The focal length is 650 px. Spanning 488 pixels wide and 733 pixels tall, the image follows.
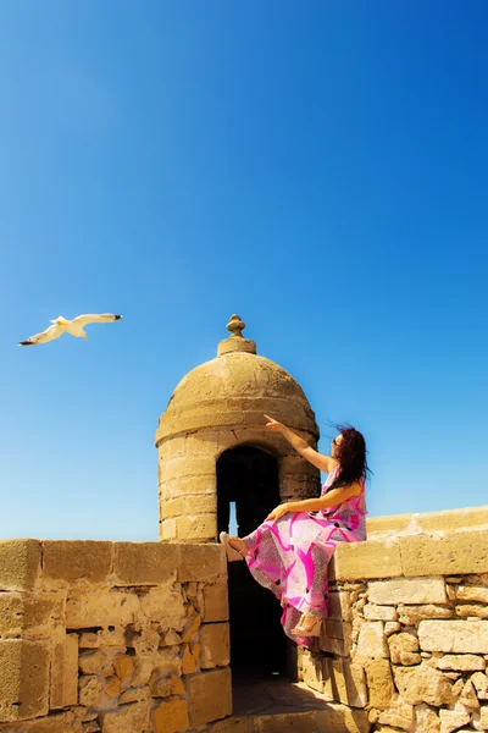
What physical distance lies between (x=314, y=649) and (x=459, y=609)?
1.61m

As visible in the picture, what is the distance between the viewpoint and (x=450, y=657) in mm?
4277

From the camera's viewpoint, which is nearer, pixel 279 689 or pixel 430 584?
pixel 430 584

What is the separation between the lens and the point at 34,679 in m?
3.72

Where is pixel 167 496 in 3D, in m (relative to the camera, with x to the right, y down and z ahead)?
(-0.82, 1.40, 6.96)

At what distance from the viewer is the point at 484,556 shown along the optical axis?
419 centimetres

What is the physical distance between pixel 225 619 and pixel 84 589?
1238 mm

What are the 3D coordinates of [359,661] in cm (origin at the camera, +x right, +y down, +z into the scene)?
(84, 216, 473)

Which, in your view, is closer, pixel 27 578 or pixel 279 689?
pixel 27 578

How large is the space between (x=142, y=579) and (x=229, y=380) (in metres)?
3.07

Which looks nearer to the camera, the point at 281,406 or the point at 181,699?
the point at 181,699

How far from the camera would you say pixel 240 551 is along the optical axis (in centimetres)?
510

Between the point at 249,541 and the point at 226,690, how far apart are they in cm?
107

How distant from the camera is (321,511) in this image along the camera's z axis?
5.37m

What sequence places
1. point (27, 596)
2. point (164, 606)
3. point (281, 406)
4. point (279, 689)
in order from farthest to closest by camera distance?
point (281, 406)
point (279, 689)
point (164, 606)
point (27, 596)

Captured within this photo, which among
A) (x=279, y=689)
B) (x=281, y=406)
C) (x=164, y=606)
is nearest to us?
(x=164, y=606)

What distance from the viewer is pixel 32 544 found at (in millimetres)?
3887

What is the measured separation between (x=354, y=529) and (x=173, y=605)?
160 centimetres

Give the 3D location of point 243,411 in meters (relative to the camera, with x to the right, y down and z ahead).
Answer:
(-0.01, 0.47, 6.85)

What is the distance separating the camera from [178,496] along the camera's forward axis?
680 cm

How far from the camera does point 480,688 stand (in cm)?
416

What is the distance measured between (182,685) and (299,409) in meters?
3.41

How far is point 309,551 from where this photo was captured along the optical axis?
16.4 ft
